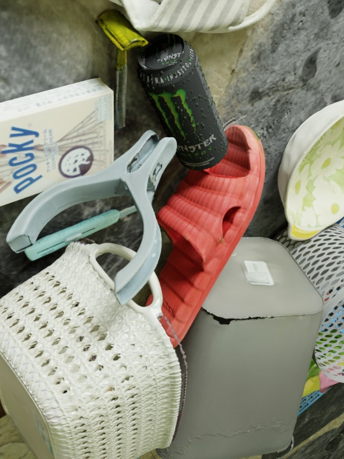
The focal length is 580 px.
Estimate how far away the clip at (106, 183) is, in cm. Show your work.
Opposite edges: (8, 244), (175, 140)
Real span across the view ≈ 16.7 cm
Apparent span = √((175 − 8)² + (244 − 140)²) = 197 px
Depth = focal length × real span ÷ apparent span = 580 × 16.7 ÷ 197 = 49.2 cm
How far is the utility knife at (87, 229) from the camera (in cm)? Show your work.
Opposite edges: (25, 255), (135, 205)
Real span across the view ≈ 12.1 cm
Apparent span = √((135 − 25)² + (255 − 205)²) = 121 px
Depth = focal length × real span ÷ apparent span = 580 × 12.1 ÷ 121 = 58.0 cm
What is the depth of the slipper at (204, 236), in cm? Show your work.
Opposite edges: (259, 138), (162, 308)
Real span across the view ≈ 20.1 cm
Apparent span = √((259 − 162)² + (308 − 138)²) = 196 px
Depth = focal length × real span ÷ apparent span = 580 × 20.1 ÷ 196 = 59.5 cm
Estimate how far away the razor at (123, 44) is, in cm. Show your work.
Opposite edges: (104, 11), (124, 126)
Real span across the view ≈ 9.8 cm
Apparent span = √((124 − 104)² + (126 − 11)²) = 117 px
Depth = focal length × real span ÷ apparent span = 580 × 9.8 ÷ 117 = 48.6 cm
